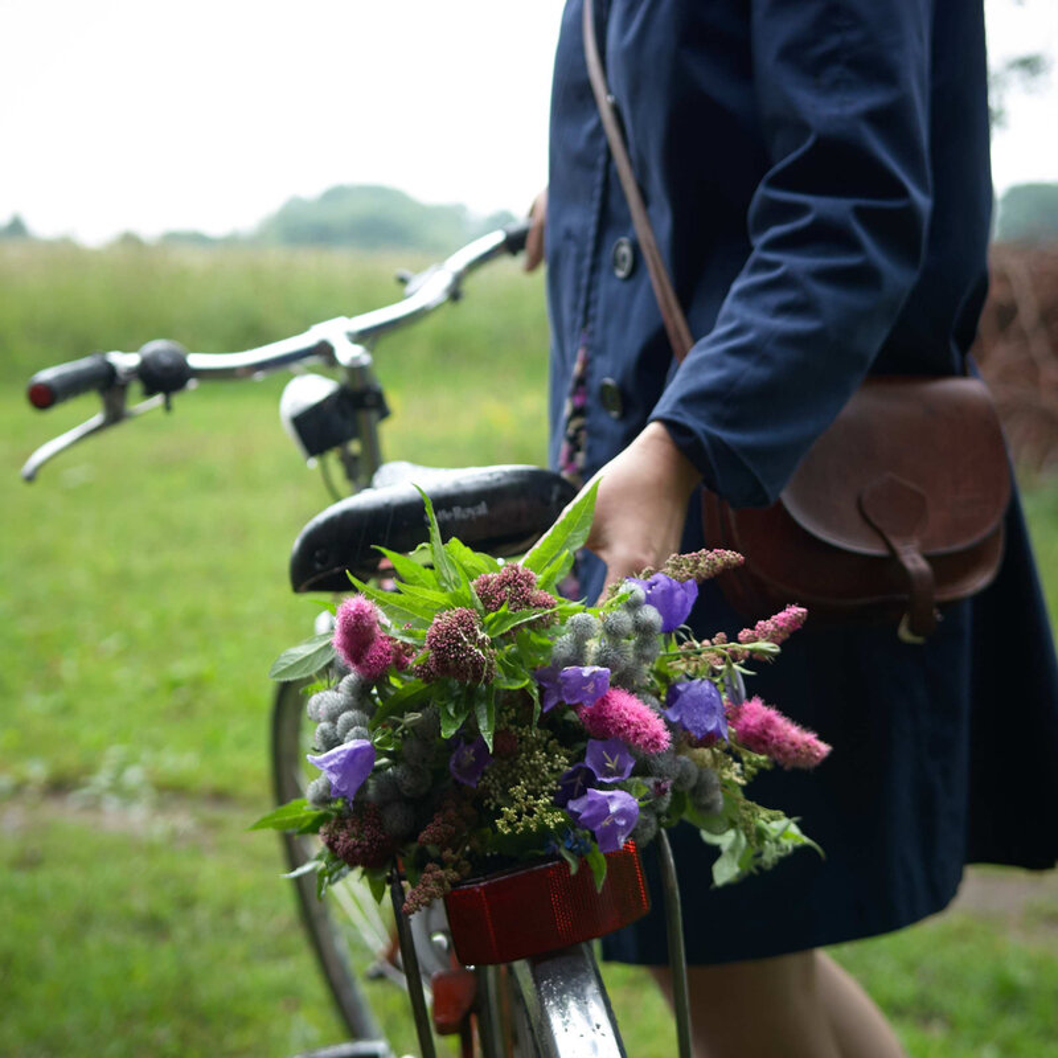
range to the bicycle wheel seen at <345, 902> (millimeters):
1902
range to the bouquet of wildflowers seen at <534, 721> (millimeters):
1046
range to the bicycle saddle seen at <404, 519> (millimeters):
1222
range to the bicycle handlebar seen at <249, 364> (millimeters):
1597
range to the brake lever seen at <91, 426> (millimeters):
1624
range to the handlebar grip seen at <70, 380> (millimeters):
1583
